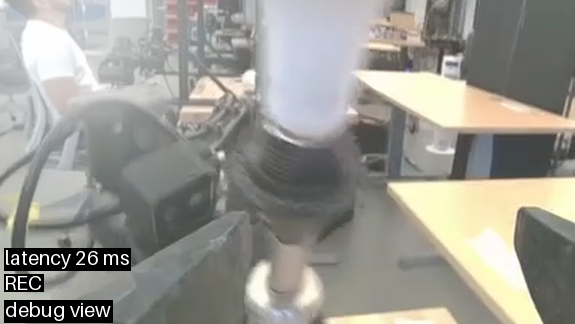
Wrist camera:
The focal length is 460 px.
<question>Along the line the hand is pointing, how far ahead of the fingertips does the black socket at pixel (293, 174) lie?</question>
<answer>The black socket at pixel (293, 174) is 6.6 centimeters ahead.</answer>
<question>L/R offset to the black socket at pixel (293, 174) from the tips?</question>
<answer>Should be 3.0 centimeters left.</answer>
